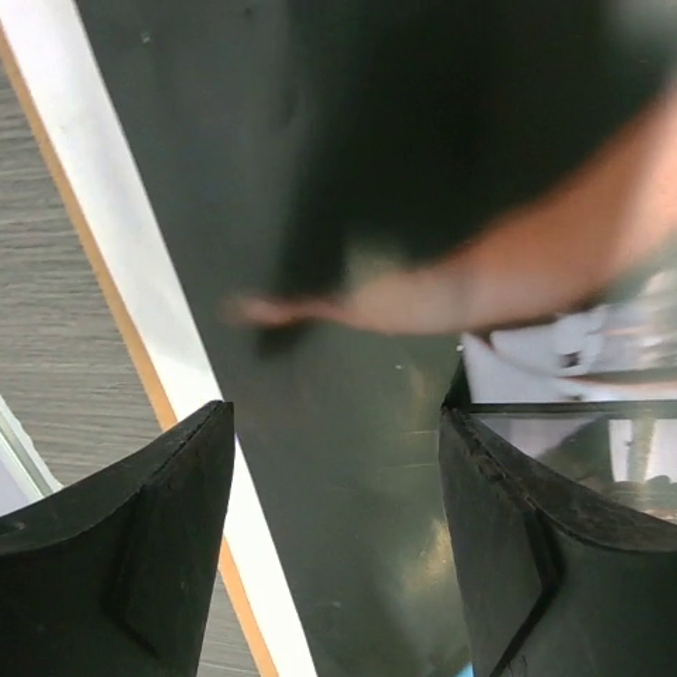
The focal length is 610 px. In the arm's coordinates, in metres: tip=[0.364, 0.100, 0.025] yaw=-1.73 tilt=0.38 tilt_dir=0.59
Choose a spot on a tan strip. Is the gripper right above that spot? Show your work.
Tan strip: pixel (133, 339)
Going straight down, the gripper lands at: (342, 400)
Gap right in the picture ≈ -0.058 m
Gap up in the picture ≈ 0.008 m
Picture right, in the arm's axes = (cos(yaw), sin(yaw)) = (cos(-1.73), sin(-1.73)) = (-0.159, -0.987)
Picture up, in the arm's axes = (-sin(yaw), cos(yaw)) = (0.987, -0.159)
Move = gap right × picture right + gap up × picture up = -0.058 × (-0.159, -0.987) + 0.008 × (0.987, -0.159) = (0.017, 0.056) m
New position = tip + move = (0.364, 0.100) + (0.017, 0.056) = (0.381, 0.156) m
Length of the move = √(0.017² + 0.056²) = 0.059 m
Lined up (within 0.02 m)? 0.059 ≥ 0.02, so no
